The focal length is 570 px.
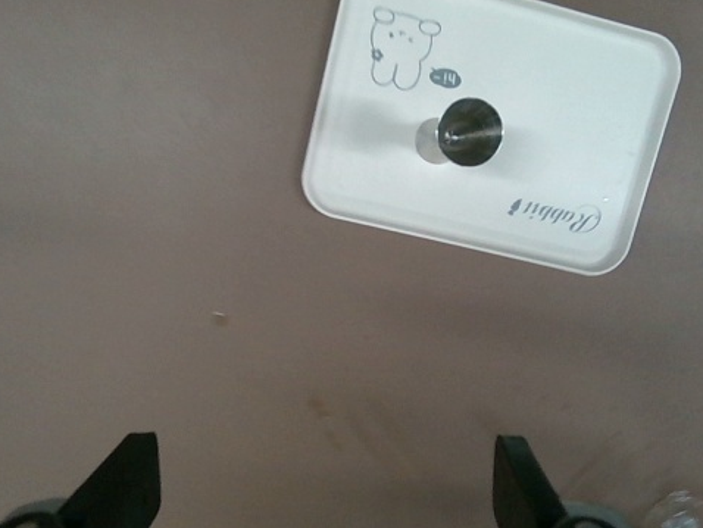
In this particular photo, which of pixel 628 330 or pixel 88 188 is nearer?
pixel 88 188

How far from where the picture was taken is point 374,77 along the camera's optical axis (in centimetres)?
49.3

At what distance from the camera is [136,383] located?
53.5 cm

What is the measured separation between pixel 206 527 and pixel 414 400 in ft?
0.79

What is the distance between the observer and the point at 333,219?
515mm

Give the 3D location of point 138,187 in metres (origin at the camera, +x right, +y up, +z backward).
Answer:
(-0.187, 0.067, -0.502)

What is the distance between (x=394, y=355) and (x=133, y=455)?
41.5cm

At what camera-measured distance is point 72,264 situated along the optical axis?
20.15 inches

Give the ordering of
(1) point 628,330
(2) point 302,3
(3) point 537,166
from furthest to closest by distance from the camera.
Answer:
(1) point 628,330, (3) point 537,166, (2) point 302,3

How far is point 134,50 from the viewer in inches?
18.93

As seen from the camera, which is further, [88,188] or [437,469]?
[437,469]

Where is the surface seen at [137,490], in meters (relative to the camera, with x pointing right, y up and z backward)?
(-0.052, -0.055, -0.139)

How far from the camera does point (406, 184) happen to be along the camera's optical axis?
0.51m

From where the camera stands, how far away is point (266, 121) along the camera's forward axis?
1.629ft

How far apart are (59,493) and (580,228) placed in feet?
1.82

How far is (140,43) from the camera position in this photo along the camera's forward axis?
480mm

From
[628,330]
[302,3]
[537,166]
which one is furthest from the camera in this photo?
[628,330]

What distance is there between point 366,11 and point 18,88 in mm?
303

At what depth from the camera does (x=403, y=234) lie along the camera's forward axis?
52.0 centimetres

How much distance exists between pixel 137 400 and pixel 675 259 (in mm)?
527

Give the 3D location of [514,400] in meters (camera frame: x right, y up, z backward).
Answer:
(0.159, -0.133, -0.555)

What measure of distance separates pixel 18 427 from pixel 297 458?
263 mm
